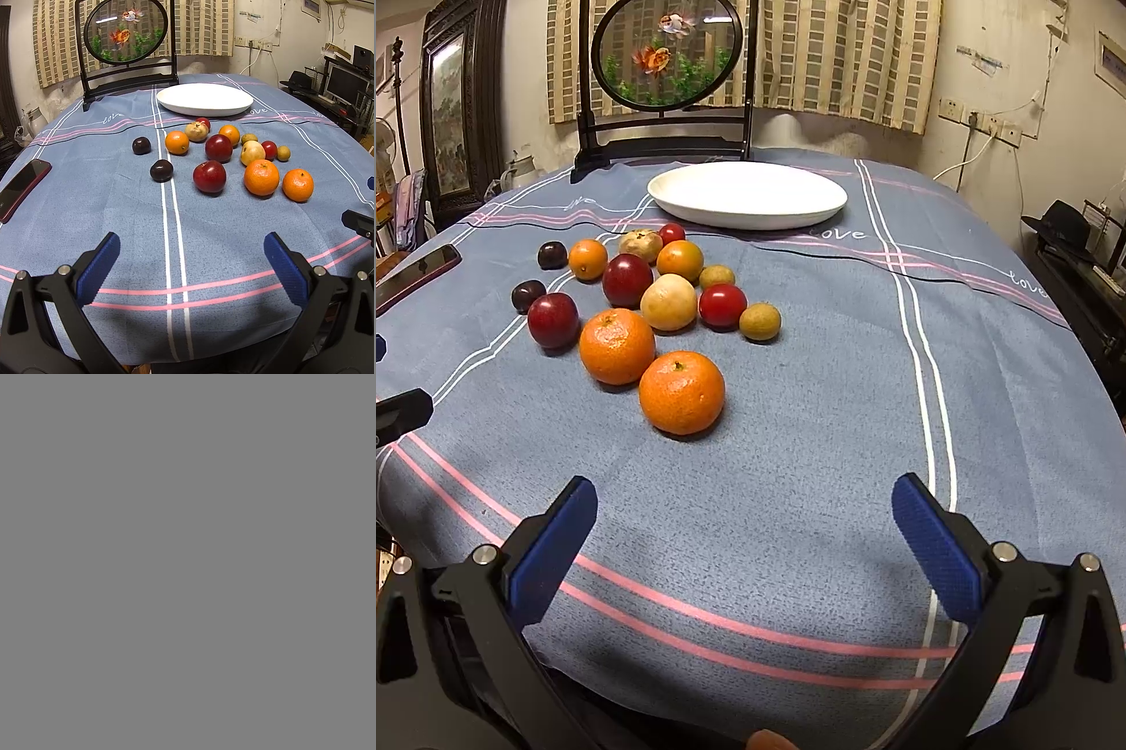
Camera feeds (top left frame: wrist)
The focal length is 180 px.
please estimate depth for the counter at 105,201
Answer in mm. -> Around 207mm
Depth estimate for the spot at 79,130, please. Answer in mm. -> Around 367mm
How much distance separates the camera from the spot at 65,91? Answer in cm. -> Around 97.8cm
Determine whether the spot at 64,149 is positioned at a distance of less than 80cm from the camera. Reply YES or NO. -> YES
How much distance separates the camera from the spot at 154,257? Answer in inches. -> Around 5.9in
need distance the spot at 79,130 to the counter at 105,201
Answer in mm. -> Around 280mm
